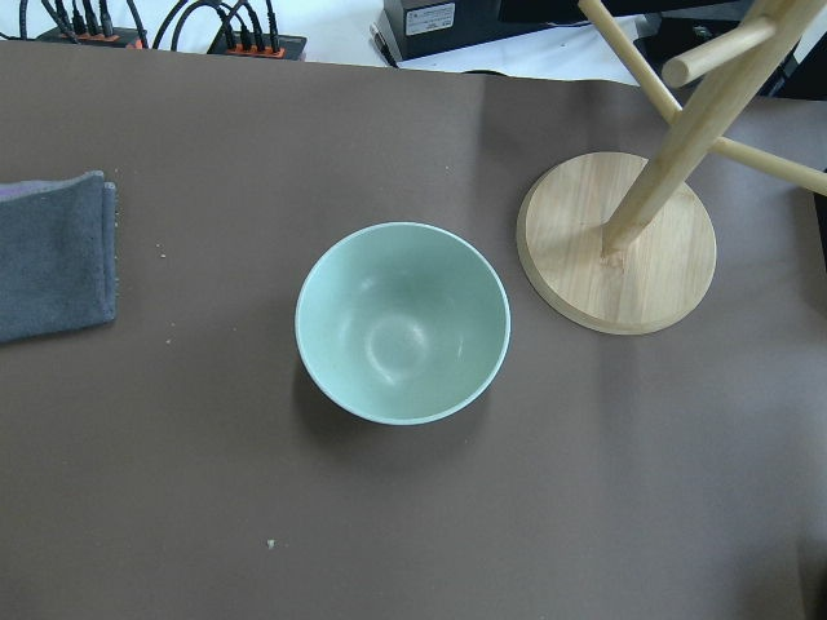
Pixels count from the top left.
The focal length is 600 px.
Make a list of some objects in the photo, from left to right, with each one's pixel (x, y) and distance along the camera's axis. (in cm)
1. gray folded cloth: [57, 238]; 43.4 cm
2. light green bowl: [398, 323]; 41.8 cm
3. black power adapter: [418, 29]; 60.2 cm
4. wooden mug tree: [615, 243]; 43.0 cm

